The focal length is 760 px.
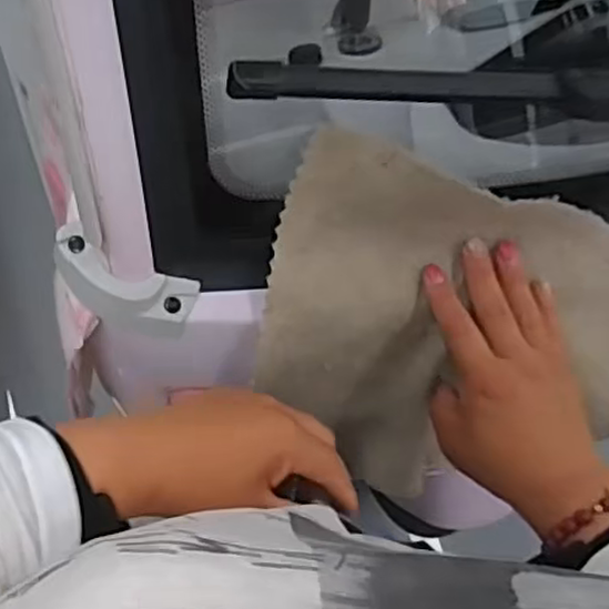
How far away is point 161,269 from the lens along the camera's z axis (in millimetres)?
455

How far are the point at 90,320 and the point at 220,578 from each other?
314 millimetres

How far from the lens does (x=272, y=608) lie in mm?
181

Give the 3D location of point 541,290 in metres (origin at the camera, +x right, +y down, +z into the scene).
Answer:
(0.143, -0.006, 0.509)

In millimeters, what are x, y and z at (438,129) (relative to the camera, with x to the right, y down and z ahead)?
(85, -114, 551)

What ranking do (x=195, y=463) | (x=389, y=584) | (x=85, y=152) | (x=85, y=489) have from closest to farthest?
(x=389, y=584) → (x=85, y=489) → (x=195, y=463) → (x=85, y=152)

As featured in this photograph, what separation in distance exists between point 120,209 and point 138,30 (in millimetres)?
97

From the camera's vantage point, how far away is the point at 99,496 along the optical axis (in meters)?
0.318

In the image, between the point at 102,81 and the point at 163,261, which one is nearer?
the point at 102,81

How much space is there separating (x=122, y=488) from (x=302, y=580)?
15.8 centimetres

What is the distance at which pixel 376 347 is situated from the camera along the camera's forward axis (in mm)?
514

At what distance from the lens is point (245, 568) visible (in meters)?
0.189

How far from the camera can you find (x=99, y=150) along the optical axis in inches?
15.32

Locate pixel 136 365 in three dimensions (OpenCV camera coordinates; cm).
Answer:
(-11.8, 4.3, 51.7)

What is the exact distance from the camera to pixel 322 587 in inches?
7.58

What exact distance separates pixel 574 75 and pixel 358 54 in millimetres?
251

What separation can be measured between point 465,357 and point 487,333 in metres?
0.020

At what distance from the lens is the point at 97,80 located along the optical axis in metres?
0.365

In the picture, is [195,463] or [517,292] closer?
[195,463]

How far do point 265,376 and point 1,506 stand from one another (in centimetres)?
23.0

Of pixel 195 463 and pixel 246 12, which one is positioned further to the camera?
pixel 246 12

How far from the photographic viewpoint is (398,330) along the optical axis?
1.666 feet

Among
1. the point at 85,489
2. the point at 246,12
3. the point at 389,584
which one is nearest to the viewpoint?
the point at 389,584
